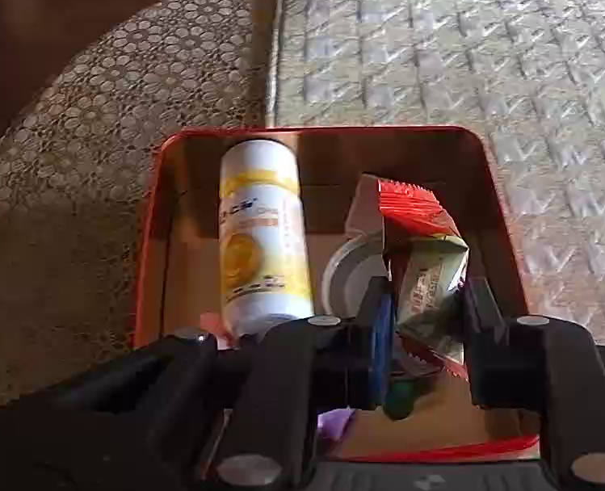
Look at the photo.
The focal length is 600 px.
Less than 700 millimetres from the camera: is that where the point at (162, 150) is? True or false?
True
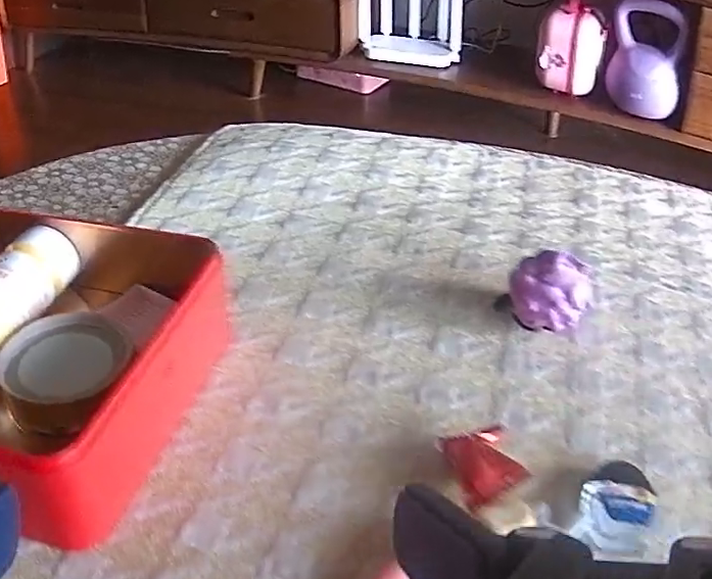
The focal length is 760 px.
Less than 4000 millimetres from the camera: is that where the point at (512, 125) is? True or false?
True
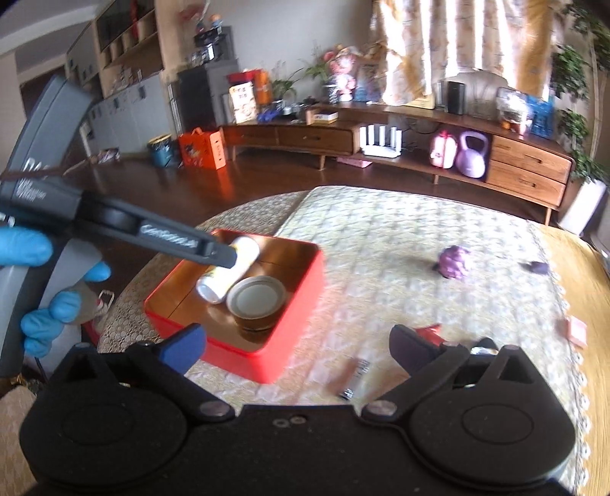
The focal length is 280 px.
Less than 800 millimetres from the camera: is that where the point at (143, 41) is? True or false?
False
